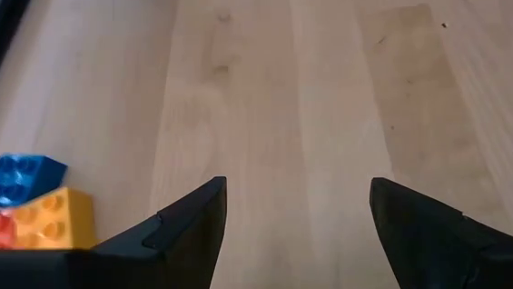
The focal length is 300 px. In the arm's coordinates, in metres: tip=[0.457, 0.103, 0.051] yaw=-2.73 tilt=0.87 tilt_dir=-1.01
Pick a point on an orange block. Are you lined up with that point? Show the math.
Orange block: pixel (54, 219)
Where the gripper would land, going straight down: (310, 226)
Error right in the picture ≈ -0.135 m
Error up in the picture ≈ 0.005 m
Picture right, in the arm's axes = (cos(yaw), sin(yaw)) = (cos(-2.73), sin(-2.73)) = (-0.916, -0.400)
Picture up, in the arm's axes = (-sin(yaw), cos(yaw)) = (0.400, -0.916)
Move = error right · picture right + error up · picture up = -0.135 · (-0.916, -0.400) + 0.005 · (0.400, -0.916) = (0.126, 0.049) m
Goal = tip + move = (0.457, 0.103) + (0.126, 0.049) = (0.583, 0.152) m
Length of the move = √(0.126² + 0.049²) = 0.135 m
Lined up (within 0.02 m)? 0.135 ≥ 0.02, so no
